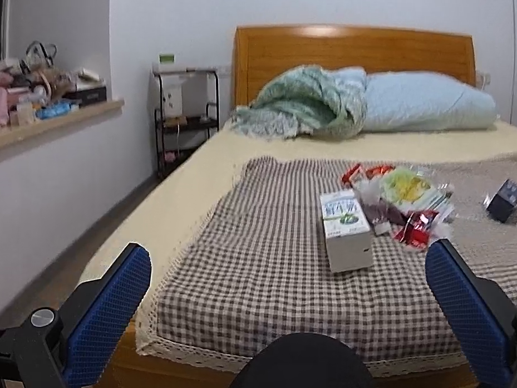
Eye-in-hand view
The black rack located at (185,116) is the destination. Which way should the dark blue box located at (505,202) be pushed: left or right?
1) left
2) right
1
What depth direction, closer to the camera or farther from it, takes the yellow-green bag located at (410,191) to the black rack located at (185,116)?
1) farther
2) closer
1
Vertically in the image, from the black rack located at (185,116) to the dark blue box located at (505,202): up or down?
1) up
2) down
2
